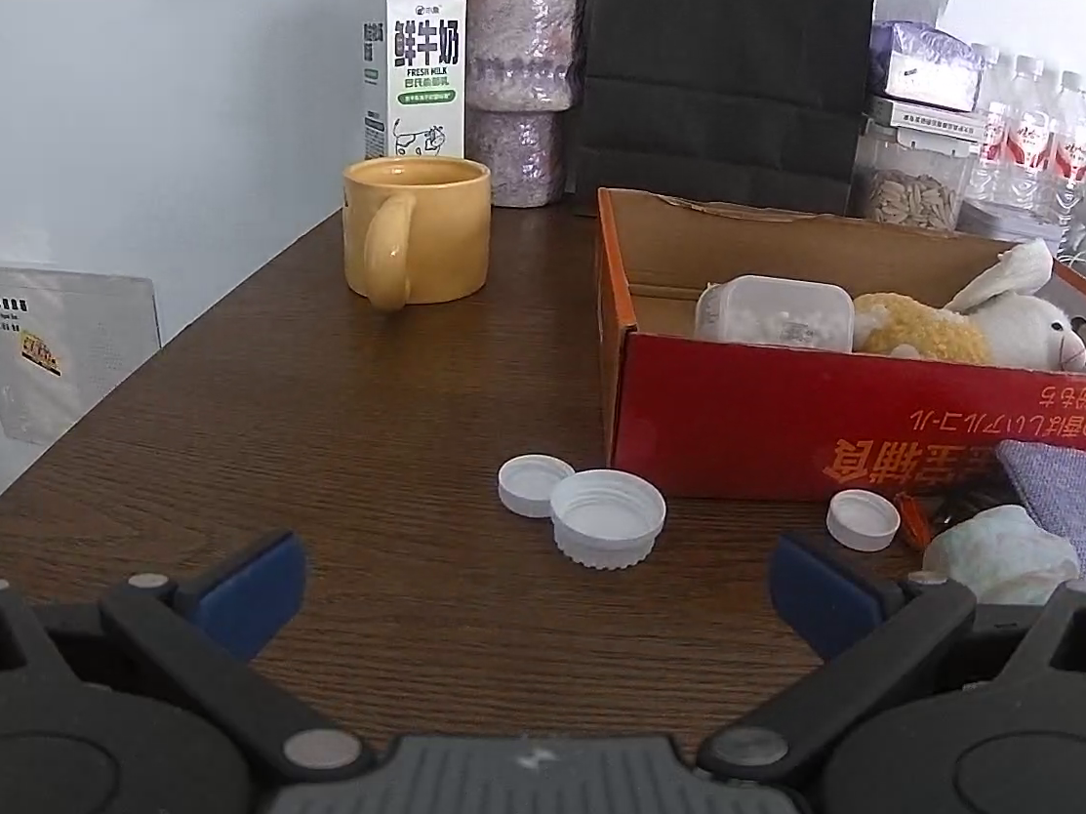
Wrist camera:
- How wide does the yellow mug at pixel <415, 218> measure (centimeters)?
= 9.1
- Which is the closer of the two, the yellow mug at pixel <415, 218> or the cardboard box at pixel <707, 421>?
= cardboard box
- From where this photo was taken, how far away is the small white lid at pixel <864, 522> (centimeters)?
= 25.6
